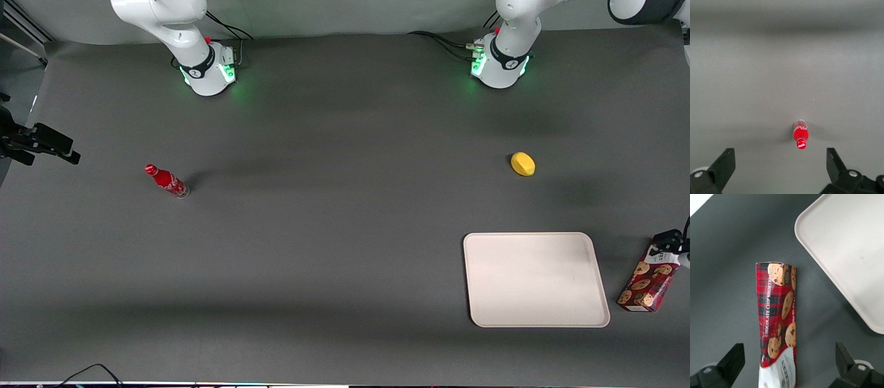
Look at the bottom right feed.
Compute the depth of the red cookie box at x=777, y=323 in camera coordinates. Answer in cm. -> About 22.5 centimeters.
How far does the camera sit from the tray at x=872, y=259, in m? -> About 0.265 meters.
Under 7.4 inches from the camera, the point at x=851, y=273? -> No.
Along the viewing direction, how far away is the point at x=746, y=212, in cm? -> About 30.8 centimeters.
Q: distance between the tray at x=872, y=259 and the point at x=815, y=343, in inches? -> About 7.3 inches.
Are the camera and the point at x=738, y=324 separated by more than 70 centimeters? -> No.
